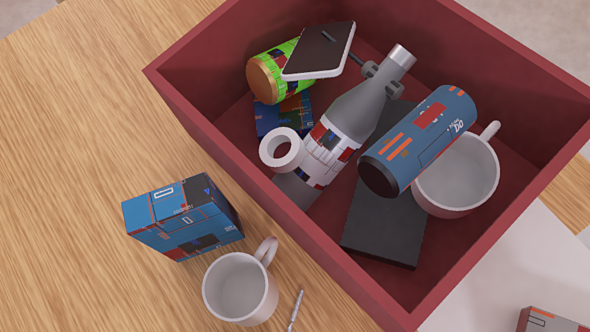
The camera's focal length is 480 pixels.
distance from camera to the phone at pixel (319,52)? I'd estimate 22.1 inches.
Based on this photo, what's the distance between point (371,101) and the mug at pixel (242,286)? ~11.0 inches
distance the phone at pixel (319,52) and point (330,253) They're about 9.7 inches apart.
